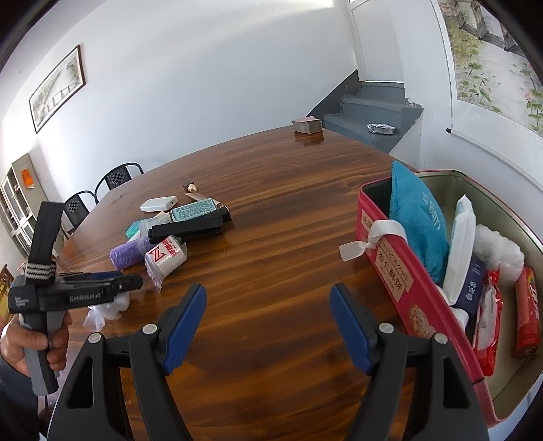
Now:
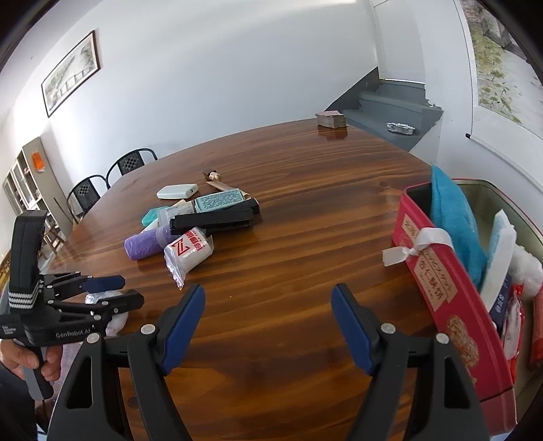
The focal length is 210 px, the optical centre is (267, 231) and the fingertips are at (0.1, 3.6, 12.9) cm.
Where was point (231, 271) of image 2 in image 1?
[204, 274]
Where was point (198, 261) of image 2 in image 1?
[173, 266]
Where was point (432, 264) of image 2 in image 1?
[388, 255]
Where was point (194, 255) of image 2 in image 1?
[169, 261]
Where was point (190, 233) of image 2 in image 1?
[166, 241]
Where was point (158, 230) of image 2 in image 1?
[139, 241]
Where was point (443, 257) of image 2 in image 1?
[397, 248]
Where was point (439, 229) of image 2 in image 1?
[391, 221]
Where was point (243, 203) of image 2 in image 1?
[215, 211]
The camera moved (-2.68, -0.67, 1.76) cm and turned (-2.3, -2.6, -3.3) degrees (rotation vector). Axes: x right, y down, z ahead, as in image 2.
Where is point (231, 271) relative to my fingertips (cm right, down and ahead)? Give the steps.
Same point in image 1: (204, 274)
Lens distortion: too large to triangulate
Estimated depth ≈ 21.8 cm
Right of the camera = (x - centre x) · depth / focal length = (231 - 267) · 21.8 / 210 = -3.7 cm
Down from the camera = (y - centre y) · depth / focal length = (271 - 231) · 21.8 / 210 = 4.2 cm
Offset = (right, down, depth) - fingertips = (-3.7, 4.2, 21.8) - (0.1, 3.6, 12.9) = (-3.8, 0.6, 8.9) cm
Between the fingers? no
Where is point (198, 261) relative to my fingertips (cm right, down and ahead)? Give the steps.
Same point in image 1: (173, 266)
Lens distortion: too large to triangulate
Estimated depth ≈ 22.0 cm
Right of the camera ≈ -7.6 cm
Down from the camera ≈ 3.3 cm
Offset = (right, down, depth) - fingertips = (-7.6, 3.3, 22.0) - (0.1, 3.6, 12.9) = (-7.7, -0.3, 9.1) cm
Between the fingers? no
